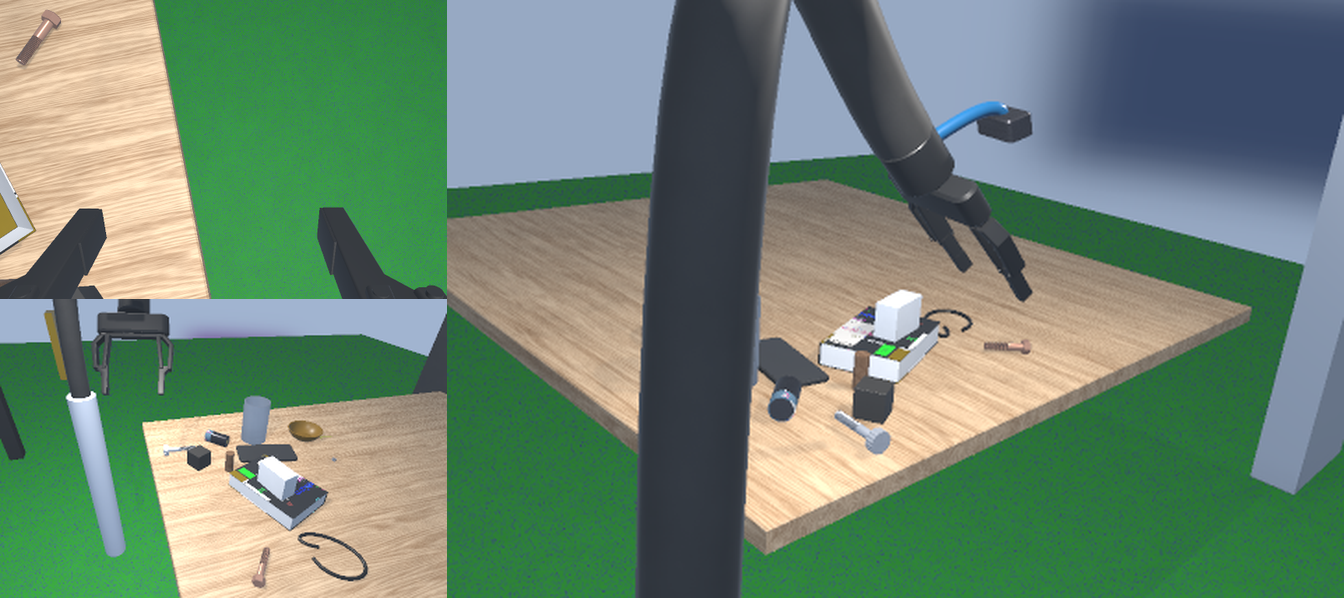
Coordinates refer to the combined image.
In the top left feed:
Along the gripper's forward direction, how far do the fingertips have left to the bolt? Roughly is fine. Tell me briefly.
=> Approx. 30 centimeters.
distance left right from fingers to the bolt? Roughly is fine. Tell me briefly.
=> About 21 centimeters to the left.
